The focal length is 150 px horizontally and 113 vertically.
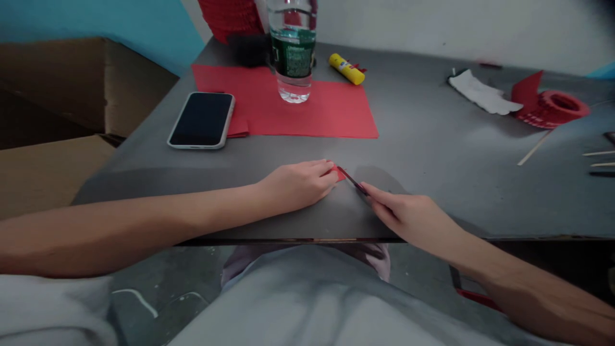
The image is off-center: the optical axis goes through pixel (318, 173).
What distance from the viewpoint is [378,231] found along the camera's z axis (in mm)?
218

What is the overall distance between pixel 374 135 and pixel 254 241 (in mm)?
314

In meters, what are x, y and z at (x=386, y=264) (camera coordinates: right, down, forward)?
(0.191, 0.342, 0.426)

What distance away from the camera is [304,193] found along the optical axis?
173mm

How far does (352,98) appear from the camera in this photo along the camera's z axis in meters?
0.34

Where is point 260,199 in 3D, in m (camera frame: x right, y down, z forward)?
(-0.063, 0.036, 0.162)

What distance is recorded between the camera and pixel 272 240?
204 millimetres

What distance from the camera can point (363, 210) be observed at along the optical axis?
229mm

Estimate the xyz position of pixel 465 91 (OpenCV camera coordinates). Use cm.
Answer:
(39.8, -29.7, 40.9)

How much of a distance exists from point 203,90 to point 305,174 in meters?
0.31

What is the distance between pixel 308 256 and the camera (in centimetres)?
31.5

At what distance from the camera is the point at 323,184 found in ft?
0.59

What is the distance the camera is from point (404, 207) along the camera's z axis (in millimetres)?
162

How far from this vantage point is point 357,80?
0.36 metres

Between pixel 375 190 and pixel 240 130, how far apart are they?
9.81 inches
